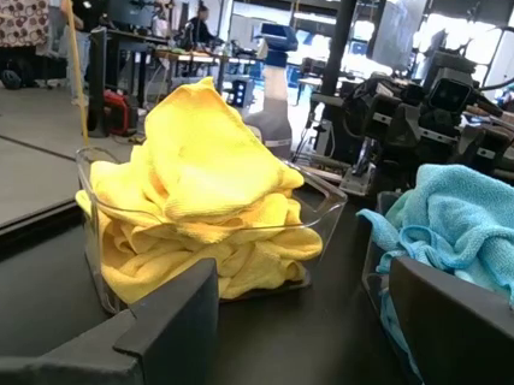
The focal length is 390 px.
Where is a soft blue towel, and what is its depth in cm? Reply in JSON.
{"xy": [486, 232], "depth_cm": 28.3}
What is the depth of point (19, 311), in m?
0.310
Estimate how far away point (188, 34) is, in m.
4.134
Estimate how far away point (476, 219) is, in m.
0.296
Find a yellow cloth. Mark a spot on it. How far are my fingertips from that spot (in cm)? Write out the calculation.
Where the fingertips would meet: pixel (303, 280), depth ≈ 11.0 cm
Yellow cloth: pixel (198, 203), depth ≈ 29.5 cm
Forward = object depth - fingertip depth = 29.5 - 11.0 = 18.5 cm
Right of the fingertips ≈ -6.2 cm
Down from the fingertips ≈ -2.5 cm
Distance = √(forward² + right² + down²) = √(18.5² + (-6.2)² + (-2.5)²) = 19.7 cm
